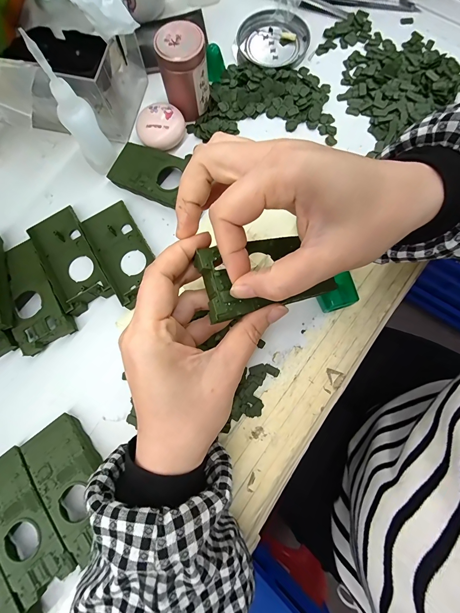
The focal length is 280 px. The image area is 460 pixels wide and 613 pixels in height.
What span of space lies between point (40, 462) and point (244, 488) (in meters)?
0.17

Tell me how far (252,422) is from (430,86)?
0.38 metres

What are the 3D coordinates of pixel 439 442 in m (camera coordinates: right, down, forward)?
(0.161, 0.104, 0.218)

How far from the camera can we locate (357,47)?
0.32 m

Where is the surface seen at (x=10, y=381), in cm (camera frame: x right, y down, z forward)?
(-20.0, 6.8, 25.9)

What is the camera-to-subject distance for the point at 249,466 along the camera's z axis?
9.32 inches

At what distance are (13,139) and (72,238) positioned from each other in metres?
0.15

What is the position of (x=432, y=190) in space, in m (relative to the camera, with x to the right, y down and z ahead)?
(0.104, -0.060, 0.146)

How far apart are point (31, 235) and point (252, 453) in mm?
287

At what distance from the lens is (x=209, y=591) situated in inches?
6.75

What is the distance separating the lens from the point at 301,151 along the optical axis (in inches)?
5.18

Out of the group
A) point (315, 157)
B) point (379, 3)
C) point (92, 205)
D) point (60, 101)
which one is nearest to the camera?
point (315, 157)

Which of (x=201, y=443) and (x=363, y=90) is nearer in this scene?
(x=201, y=443)

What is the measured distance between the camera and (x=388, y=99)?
0.29m

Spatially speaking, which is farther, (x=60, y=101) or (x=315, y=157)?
(x=60, y=101)

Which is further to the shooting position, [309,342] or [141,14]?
[141,14]

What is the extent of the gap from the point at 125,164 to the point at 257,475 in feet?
1.03

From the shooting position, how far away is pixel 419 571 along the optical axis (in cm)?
16.1

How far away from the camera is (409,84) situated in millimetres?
293

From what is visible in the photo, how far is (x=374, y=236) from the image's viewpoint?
14.3cm

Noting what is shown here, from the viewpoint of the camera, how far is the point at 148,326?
150 mm

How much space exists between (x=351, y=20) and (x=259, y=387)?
16.57 inches

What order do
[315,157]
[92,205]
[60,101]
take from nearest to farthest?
[315,157] → [60,101] → [92,205]
